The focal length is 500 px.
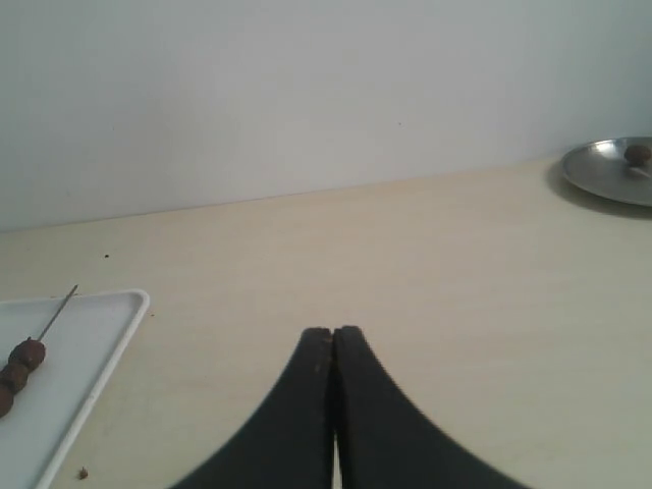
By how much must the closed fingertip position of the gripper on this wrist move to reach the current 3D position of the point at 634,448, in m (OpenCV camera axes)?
(0.186, 0.102, 0.186)

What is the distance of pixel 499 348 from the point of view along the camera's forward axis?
39.5 cm

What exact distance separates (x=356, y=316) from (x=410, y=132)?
0.310 metres

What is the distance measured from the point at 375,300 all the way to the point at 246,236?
209 millimetres

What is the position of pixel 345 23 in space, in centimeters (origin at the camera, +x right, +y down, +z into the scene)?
(2.5, -23.6, 59.3)

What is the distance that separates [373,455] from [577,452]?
303mm

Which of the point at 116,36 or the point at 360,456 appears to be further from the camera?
the point at 116,36

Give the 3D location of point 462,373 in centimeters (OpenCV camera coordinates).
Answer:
(10.3, 11.1, 37.8)

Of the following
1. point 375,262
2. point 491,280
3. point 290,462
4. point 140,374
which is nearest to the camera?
point 290,462

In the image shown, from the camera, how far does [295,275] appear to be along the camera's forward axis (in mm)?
522

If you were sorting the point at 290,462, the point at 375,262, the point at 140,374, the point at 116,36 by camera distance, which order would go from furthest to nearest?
1. the point at 116,36
2. the point at 375,262
3. the point at 140,374
4. the point at 290,462

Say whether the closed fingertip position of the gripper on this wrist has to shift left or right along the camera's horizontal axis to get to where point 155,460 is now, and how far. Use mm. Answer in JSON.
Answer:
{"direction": "left", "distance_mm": 116}

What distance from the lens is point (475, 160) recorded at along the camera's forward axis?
69.4 cm

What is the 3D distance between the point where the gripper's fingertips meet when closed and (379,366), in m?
0.026

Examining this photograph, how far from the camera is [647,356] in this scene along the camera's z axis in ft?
1.204

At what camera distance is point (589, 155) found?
2.196 ft

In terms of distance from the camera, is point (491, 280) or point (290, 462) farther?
point (491, 280)

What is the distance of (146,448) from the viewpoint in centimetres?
35.2

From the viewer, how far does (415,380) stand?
1.238 feet

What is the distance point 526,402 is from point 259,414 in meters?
0.319

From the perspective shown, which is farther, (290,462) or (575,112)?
(575,112)

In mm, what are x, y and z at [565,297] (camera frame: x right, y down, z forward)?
(208, 63, 436)

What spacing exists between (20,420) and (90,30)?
0.430 m

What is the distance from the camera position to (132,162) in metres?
0.678

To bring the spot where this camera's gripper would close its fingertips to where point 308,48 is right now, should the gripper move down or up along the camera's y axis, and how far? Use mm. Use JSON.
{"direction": "up", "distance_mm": 246}

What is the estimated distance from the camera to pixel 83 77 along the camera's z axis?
62.0 centimetres

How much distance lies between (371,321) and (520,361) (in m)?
0.124
